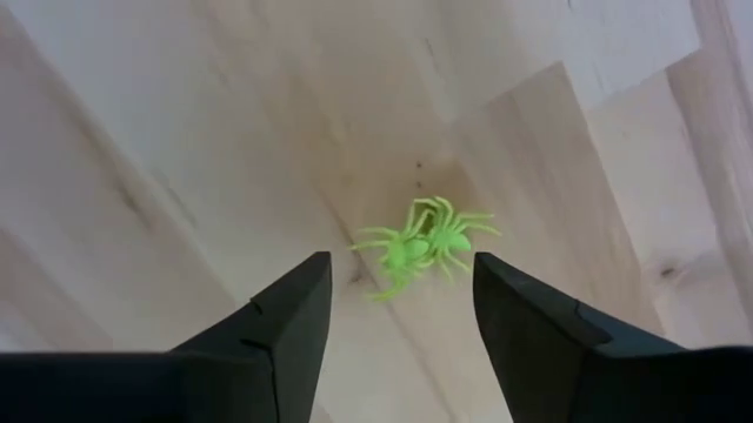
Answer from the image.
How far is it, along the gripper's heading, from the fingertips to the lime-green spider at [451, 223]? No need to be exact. 0.03 metres
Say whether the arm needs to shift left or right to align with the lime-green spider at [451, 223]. right
